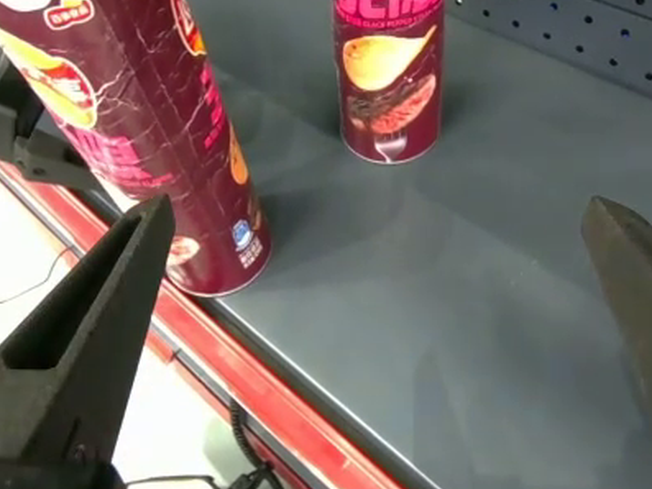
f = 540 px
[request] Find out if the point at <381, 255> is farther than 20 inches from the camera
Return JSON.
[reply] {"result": false}
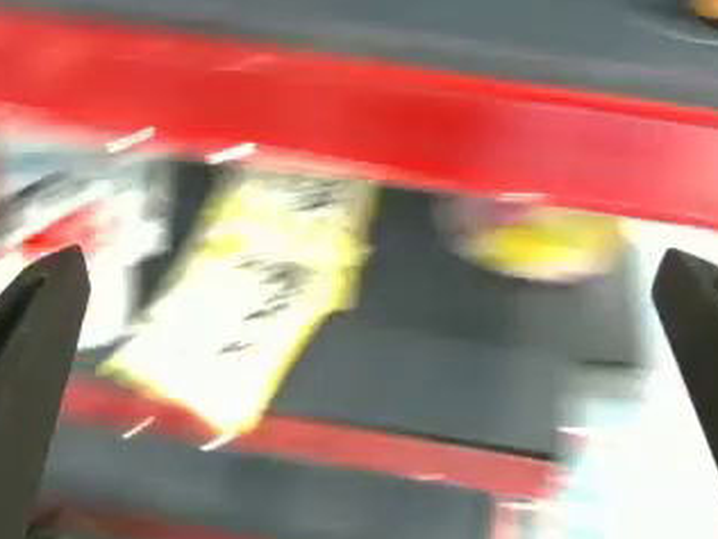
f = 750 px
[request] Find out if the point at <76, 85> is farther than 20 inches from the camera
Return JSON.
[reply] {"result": false}
